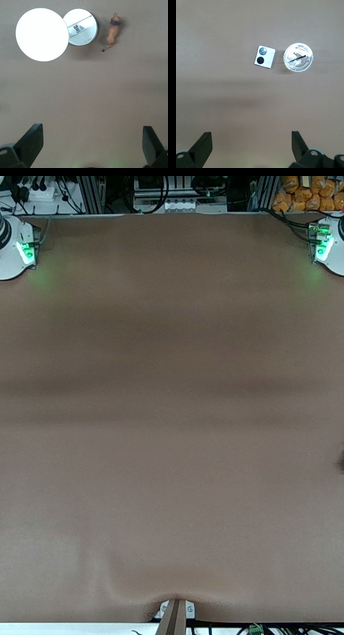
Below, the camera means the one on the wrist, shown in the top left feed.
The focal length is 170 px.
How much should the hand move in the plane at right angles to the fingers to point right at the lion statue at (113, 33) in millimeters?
To line the gripper up with the lion statue at (113, 33), it should move 42 mm right and 150 mm up.

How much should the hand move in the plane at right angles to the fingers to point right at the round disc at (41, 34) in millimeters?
To line the gripper up with the round disc at (41, 34), it should move 130 mm left and 125 mm up.

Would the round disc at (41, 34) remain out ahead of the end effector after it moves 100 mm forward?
Yes

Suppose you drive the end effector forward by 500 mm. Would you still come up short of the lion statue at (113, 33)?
No

